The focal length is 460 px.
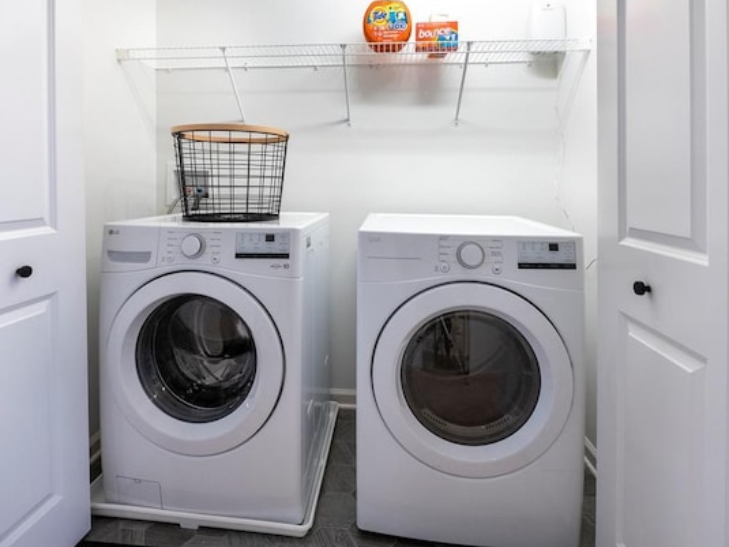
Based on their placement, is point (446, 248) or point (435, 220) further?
point (435, 220)

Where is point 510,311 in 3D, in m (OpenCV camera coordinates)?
(0.39, 0.10, 1.22)

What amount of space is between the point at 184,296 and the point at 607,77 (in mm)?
1238

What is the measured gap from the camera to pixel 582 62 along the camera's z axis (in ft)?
5.71

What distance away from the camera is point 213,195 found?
6.40ft

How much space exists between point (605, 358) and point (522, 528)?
550 mm

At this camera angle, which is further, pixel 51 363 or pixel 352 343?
pixel 352 343

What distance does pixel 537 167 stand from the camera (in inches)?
78.7

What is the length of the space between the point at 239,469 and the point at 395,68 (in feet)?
5.60

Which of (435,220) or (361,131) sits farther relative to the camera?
(361,131)

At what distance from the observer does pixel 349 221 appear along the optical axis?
2.10 meters

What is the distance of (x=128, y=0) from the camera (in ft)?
6.08

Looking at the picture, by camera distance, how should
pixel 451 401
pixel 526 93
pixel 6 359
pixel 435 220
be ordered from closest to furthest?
pixel 6 359
pixel 451 401
pixel 435 220
pixel 526 93

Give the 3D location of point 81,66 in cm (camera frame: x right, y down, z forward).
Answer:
(-78, -57, 125)

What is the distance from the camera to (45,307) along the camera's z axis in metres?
1.15

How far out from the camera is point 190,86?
2103mm

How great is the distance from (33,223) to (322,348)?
99cm

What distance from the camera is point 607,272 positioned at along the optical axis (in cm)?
107

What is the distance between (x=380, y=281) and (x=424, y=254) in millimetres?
140

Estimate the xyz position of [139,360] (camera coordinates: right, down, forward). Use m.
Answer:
(-0.67, 0.26, 1.37)

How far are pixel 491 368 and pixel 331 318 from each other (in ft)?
3.05

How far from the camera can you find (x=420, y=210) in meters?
2.07

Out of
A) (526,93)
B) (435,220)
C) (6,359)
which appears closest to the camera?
(6,359)
